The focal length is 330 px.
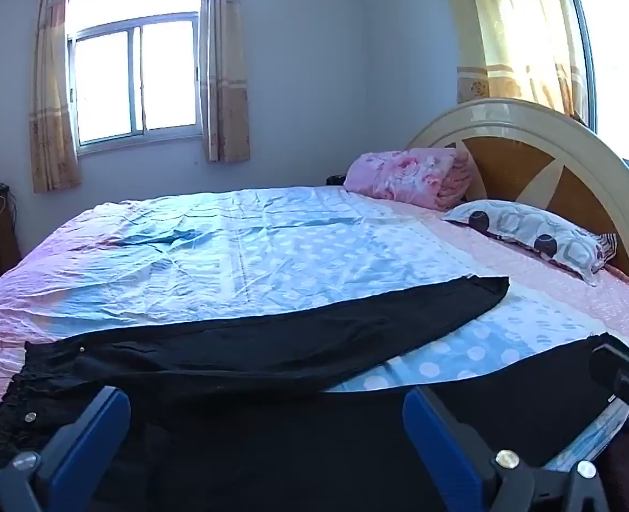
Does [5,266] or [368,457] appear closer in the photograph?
[368,457]

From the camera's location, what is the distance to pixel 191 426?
29.6 cm

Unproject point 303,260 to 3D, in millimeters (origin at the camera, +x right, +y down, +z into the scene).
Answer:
(-24, 11, 747)

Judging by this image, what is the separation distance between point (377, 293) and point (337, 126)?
85.40 inches

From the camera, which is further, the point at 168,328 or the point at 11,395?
the point at 168,328

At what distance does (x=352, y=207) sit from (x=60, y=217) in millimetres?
2108

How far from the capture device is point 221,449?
0.279 meters

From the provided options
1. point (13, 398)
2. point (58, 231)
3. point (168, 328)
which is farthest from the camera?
point (58, 231)

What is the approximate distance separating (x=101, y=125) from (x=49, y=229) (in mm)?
886

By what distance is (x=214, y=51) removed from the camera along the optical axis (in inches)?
74.42

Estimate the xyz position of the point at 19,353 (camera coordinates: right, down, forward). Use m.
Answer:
(-0.462, 0.144, 0.349)

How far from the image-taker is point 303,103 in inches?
92.12

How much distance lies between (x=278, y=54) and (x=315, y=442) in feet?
8.299

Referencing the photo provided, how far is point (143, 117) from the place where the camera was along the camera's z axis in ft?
6.685

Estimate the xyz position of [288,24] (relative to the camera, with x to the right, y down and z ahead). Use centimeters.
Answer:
(-12.1, -179.2, 208.9)

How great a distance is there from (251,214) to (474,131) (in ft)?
3.861

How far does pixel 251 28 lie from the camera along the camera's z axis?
6.599 feet

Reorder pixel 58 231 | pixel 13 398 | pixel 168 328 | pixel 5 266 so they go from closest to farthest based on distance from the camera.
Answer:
pixel 13 398, pixel 168 328, pixel 58 231, pixel 5 266

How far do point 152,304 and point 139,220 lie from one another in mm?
662

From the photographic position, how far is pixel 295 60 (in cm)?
220.6

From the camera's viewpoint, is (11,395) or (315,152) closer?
(11,395)

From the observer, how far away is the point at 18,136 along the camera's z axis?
1579mm

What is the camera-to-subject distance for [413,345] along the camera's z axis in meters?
0.459
